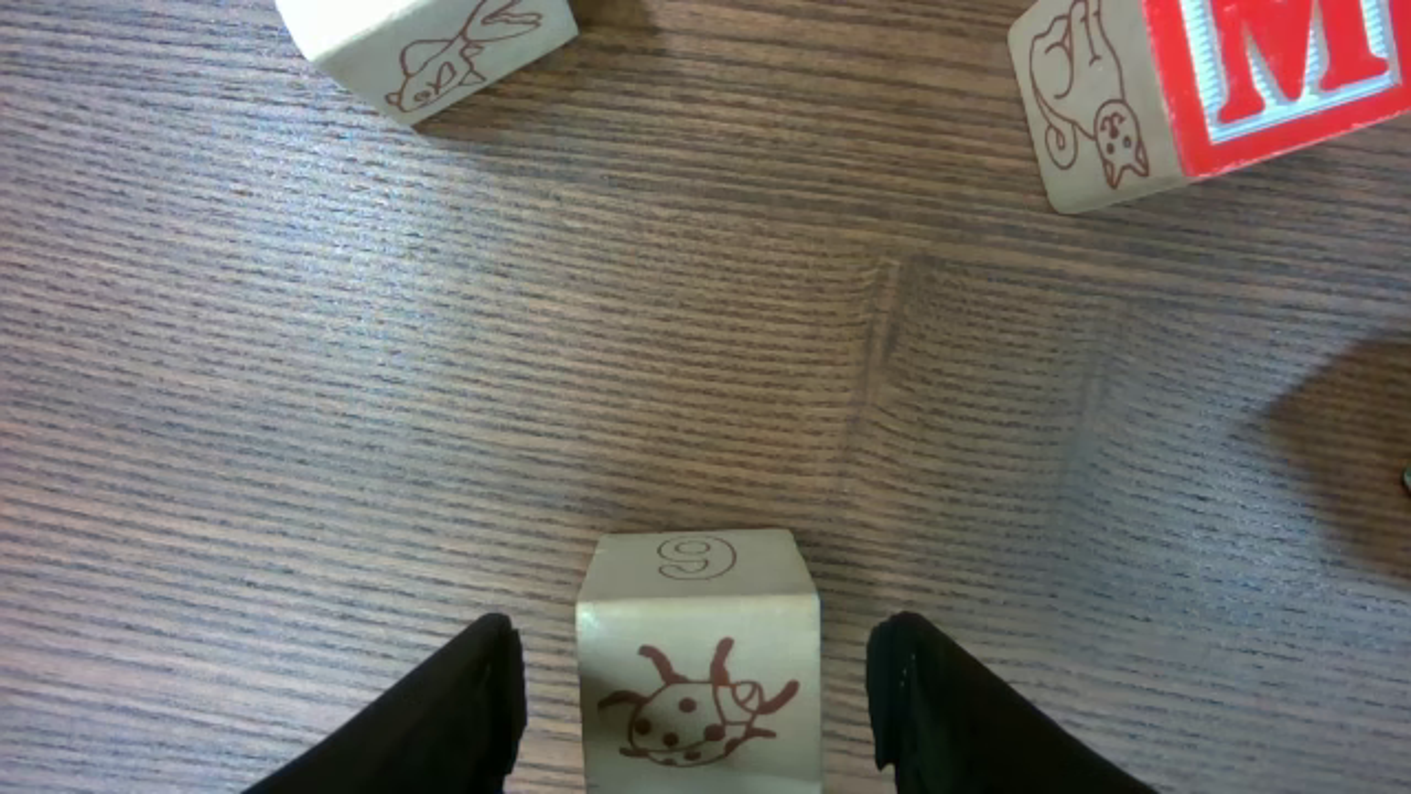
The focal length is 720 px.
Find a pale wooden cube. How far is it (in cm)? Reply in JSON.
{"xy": [697, 598], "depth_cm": 8.9}
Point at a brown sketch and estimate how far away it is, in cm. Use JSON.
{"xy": [688, 720], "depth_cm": 8.8}
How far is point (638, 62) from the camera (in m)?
0.111
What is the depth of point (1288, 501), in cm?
12.0
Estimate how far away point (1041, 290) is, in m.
0.115
